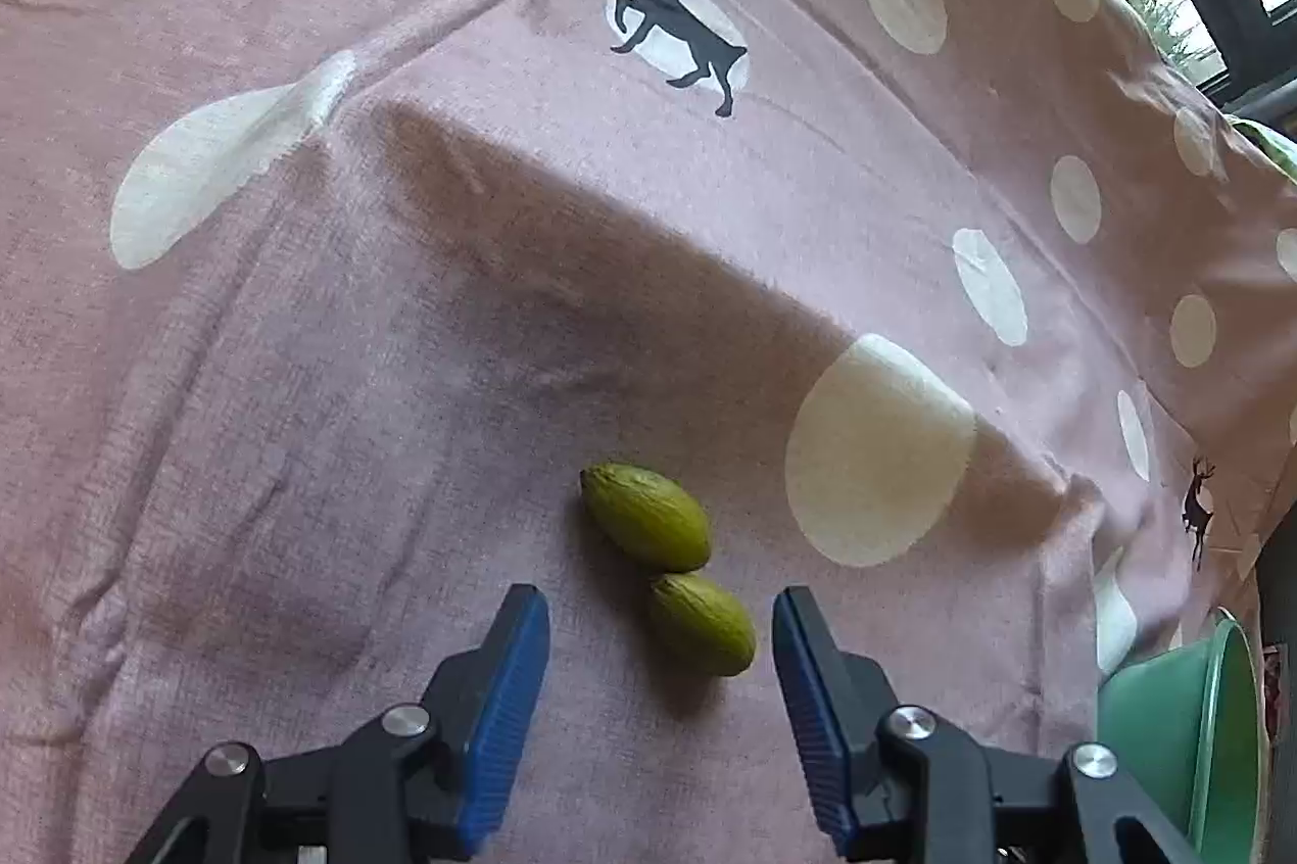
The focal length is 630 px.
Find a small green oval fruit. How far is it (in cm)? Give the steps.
Location: (637, 508)
Endpoints: (582, 472), (708, 556)
Apparent span = √((708 − 582)² + (556 − 472)²) = 151 px
Real span ≈ 3.2 cm
Distance = focal length × real span ÷ apparent span = 630 × 3.2 ÷ 151 = 13.4 cm
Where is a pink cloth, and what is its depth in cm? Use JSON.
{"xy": [223, 416], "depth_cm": 8.0}
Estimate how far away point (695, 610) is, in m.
0.128
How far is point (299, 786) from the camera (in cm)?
6.3
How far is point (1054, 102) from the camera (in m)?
0.344
